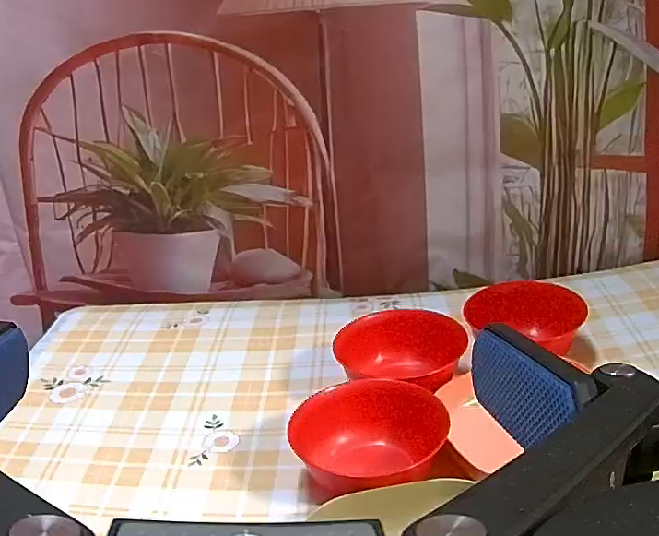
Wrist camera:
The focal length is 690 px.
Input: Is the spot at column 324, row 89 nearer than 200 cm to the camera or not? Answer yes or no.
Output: yes
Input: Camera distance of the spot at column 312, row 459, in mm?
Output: about 522 mm
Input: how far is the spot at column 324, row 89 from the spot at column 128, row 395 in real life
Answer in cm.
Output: about 41.1 cm
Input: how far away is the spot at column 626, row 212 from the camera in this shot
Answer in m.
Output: about 0.829 m
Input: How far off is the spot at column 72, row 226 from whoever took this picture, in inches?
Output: about 34.9 in
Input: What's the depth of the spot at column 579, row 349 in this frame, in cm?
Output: about 65.0 cm
